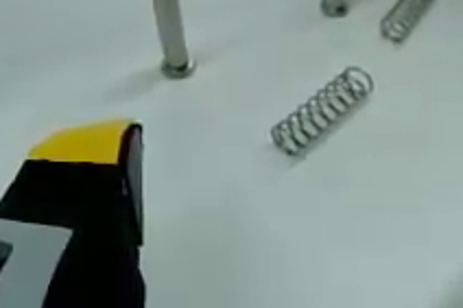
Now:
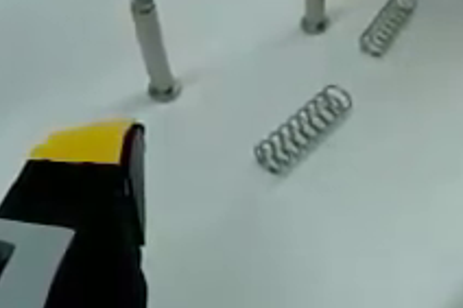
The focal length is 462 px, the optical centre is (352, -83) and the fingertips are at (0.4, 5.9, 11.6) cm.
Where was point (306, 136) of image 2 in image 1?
[326, 118]
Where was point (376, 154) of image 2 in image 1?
[395, 139]
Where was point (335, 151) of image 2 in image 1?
[352, 136]
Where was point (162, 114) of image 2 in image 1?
[174, 92]
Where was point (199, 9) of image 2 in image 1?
out of view
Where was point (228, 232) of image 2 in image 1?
[240, 215]
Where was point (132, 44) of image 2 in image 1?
[148, 16]
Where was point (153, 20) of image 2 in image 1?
out of view
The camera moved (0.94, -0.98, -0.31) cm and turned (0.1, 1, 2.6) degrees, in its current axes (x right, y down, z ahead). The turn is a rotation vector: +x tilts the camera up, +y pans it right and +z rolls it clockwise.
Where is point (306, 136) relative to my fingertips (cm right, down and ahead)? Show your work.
In image 1: (326, 118)
Lens distortion: too large to triangulate
Depth ≈ 19.3 cm
Right of the camera ≈ -2.1 cm
Down from the camera ≈ 10.0 cm
Offset = (right, down, depth) - fingertips = (-2.1, 10.0, 19.3) - (0.4, 5.9, 11.6) = (-2.5, 4.1, 7.7) cm
Would the fingertips close on that exact spot? no
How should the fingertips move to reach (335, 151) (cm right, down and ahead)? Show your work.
In image 1: (352, 136)
Lens distortion: too large to triangulate
Depth ≈ 18.9 cm
Right of the camera ≈ -0.8 cm
Down from the camera ≈ 10.6 cm
Offset = (right, down, depth) - fingertips = (-0.8, 10.6, 18.9) - (0.4, 5.9, 11.6) = (-1.2, 4.7, 7.3) cm
Would the fingertips close on that exact spot? no
